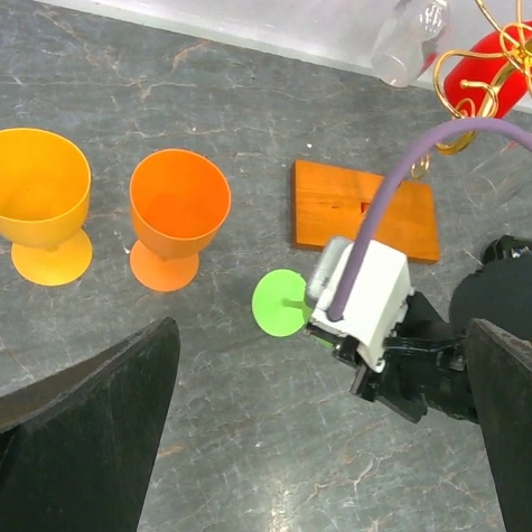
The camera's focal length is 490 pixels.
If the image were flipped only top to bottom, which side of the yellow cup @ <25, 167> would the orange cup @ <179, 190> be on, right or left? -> right
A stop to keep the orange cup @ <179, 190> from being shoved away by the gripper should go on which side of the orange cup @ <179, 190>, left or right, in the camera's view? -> left
